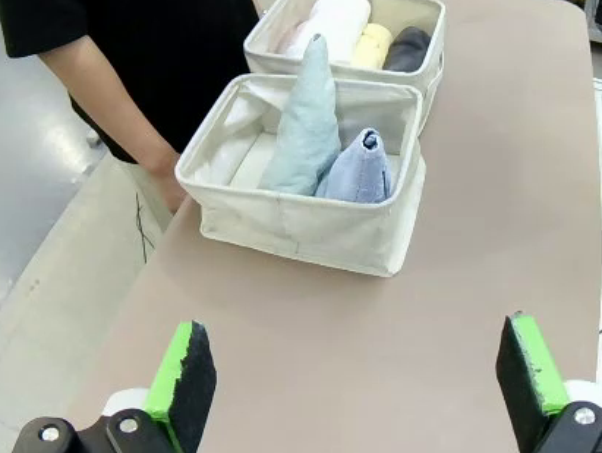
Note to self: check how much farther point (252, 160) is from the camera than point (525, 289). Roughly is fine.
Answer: Something like 0.17 m.
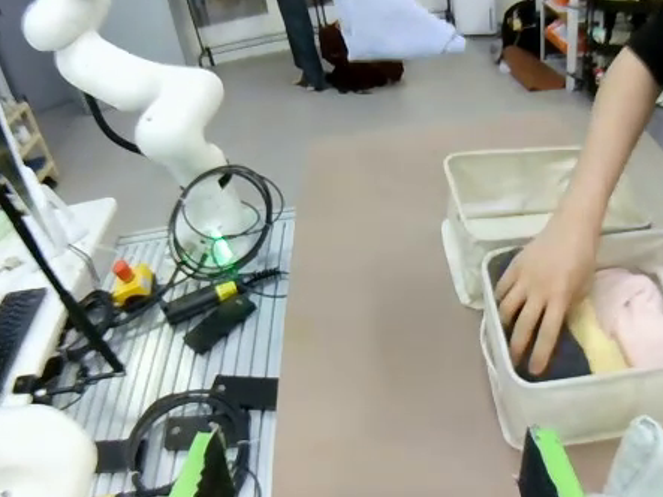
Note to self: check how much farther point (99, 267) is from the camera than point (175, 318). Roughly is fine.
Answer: Something like 0.19 m.
